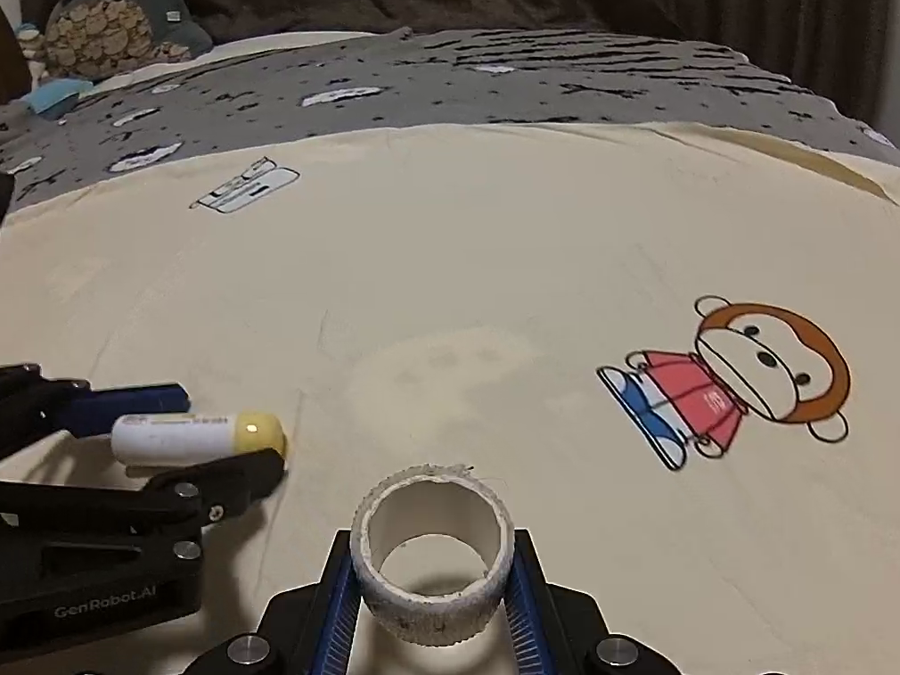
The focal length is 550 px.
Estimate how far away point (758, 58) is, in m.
1.015
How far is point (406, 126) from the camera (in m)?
0.423
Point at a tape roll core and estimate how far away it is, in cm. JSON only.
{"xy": [420, 502], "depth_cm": 12.0}
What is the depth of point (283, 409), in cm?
20.8
